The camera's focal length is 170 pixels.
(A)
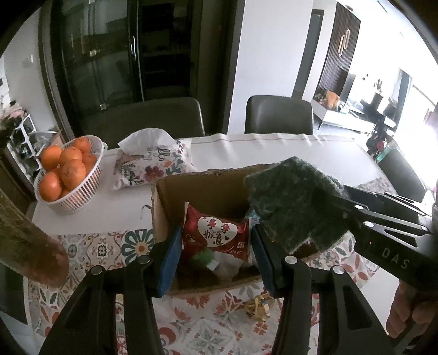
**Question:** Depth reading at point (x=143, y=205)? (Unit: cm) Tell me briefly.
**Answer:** About 35.7 centimeters.

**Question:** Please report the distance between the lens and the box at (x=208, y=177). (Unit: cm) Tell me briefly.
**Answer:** I'd say 23.2 centimeters.

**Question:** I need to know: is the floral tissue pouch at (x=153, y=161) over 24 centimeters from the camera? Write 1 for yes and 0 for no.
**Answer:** 1

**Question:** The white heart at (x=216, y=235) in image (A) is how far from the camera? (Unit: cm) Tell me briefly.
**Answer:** Somewhere near 10.9 centimeters.

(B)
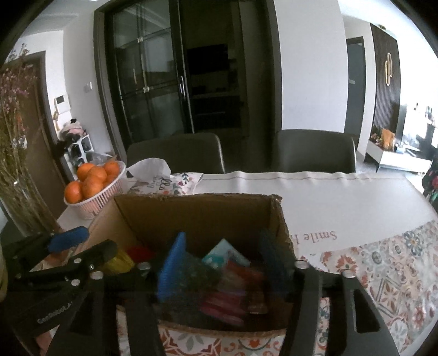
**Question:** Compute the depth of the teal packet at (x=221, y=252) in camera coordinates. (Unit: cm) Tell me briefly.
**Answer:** Its depth is about 21.3 centimeters.

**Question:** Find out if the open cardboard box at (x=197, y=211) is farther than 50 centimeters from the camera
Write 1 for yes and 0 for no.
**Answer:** 0

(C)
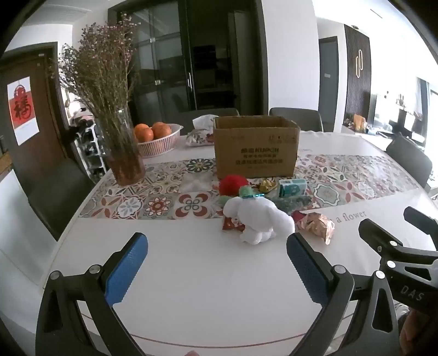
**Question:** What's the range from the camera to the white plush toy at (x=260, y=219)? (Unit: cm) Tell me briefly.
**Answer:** Somewhere near 26.5 centimeters.

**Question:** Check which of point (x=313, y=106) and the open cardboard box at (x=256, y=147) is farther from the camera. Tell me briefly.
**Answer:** Point (x=313, y=106), I'd say.

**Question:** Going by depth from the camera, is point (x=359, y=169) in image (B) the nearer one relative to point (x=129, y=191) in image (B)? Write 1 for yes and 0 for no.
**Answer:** 0

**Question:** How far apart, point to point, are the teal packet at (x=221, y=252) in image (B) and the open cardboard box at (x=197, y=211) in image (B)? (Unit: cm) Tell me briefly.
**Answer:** roughly 6.4 centimeters

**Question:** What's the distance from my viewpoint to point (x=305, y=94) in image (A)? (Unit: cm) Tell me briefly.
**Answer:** It's 231.8 centimeters away.

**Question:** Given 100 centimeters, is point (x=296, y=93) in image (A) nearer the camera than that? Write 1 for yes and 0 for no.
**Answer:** 0

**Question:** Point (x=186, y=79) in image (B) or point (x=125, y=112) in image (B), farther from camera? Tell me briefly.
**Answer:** That's point (x=125, y=112) in image (B).

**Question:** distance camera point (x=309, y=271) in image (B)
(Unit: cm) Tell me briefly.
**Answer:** It's roughly 6.5 centimeters from the lens.

